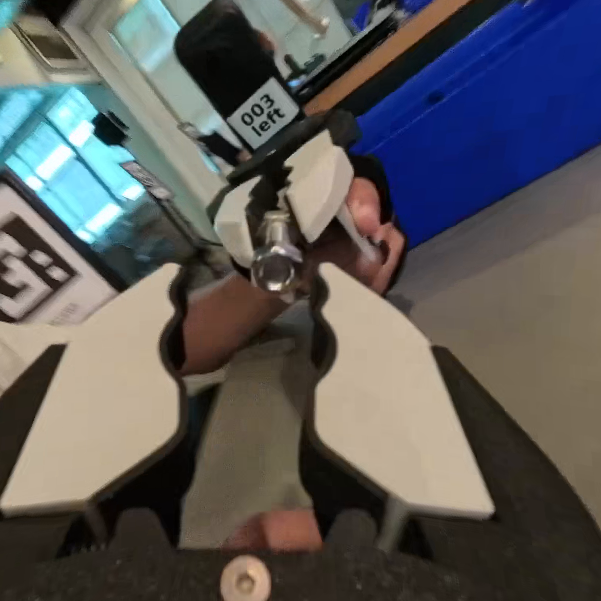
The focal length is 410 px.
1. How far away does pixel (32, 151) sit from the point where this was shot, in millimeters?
Roughly 4406 millimeters from the viewpoint.
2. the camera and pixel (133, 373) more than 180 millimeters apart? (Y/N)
N
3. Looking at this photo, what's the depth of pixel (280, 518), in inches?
Close to 9.3 inches.
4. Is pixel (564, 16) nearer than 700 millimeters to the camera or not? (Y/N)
Y
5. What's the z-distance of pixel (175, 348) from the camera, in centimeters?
9.8 centimeters, roughly.
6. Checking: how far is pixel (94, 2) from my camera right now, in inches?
Looks like 163.9 inches.
